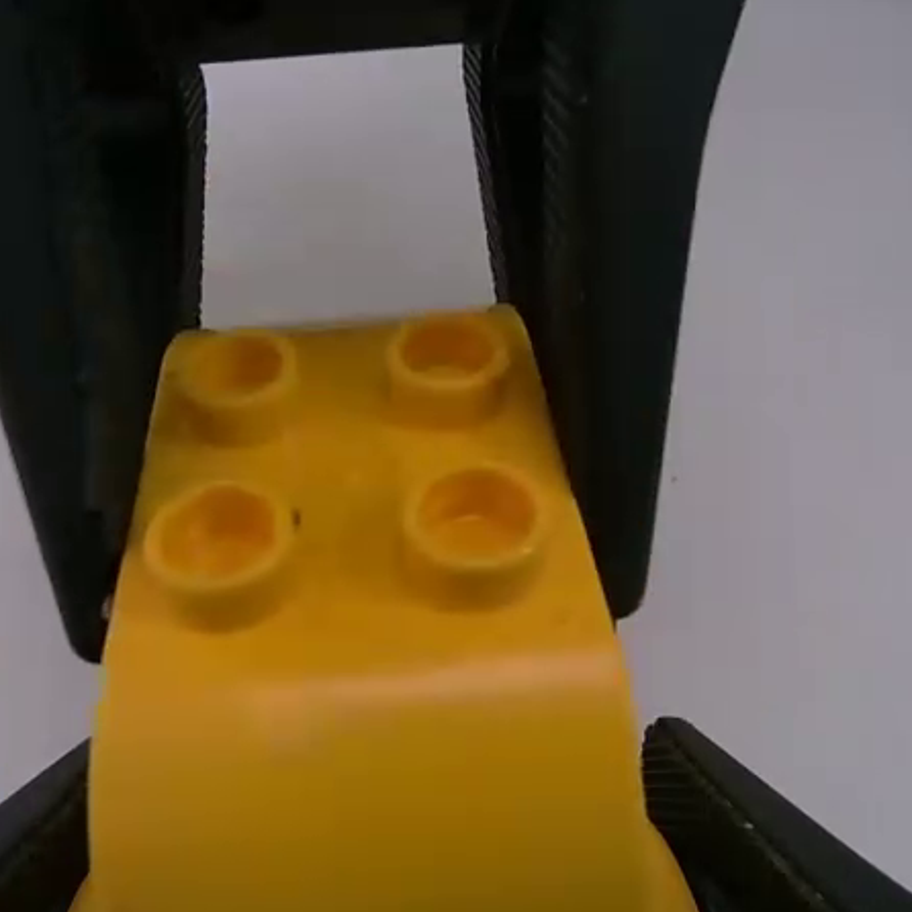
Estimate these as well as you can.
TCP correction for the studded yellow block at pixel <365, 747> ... 0.2 cm left; 3.8 cm up
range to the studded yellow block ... 4.7 cm
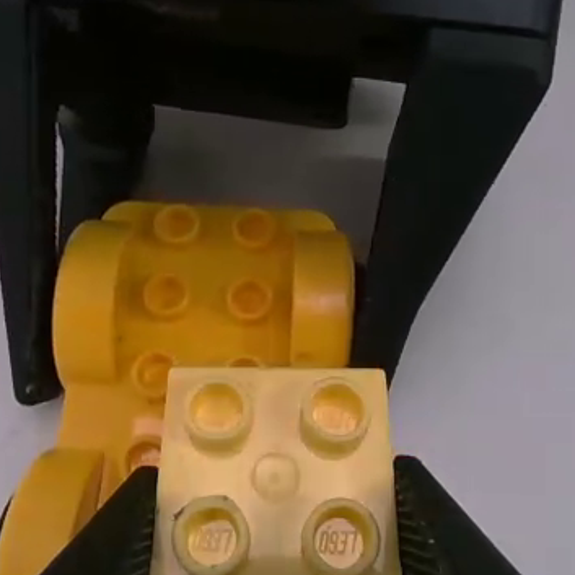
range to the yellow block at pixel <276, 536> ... 8.2 cm
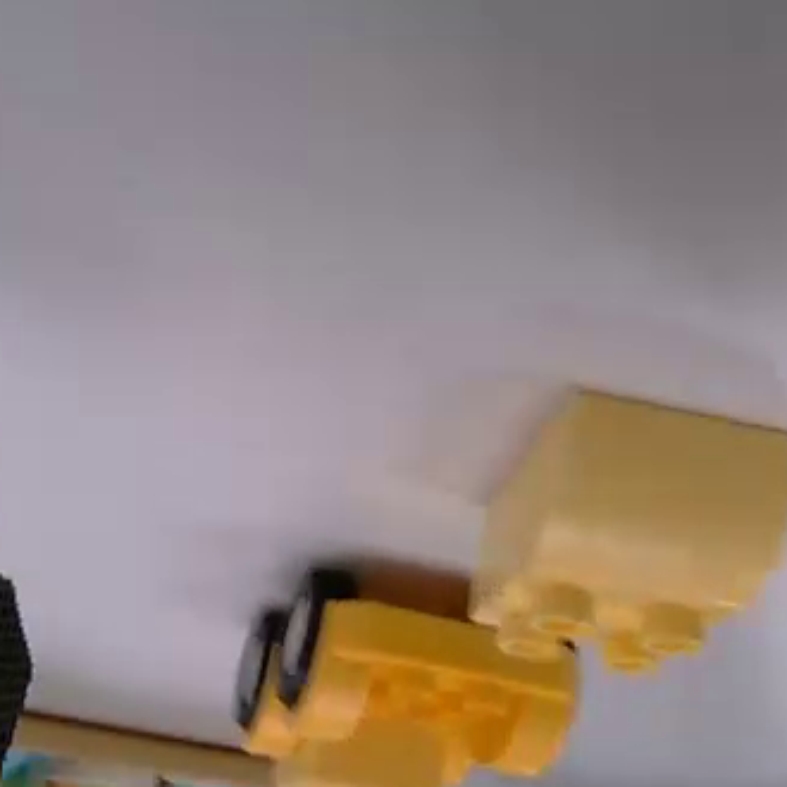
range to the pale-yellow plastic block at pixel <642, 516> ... 11.7 cm
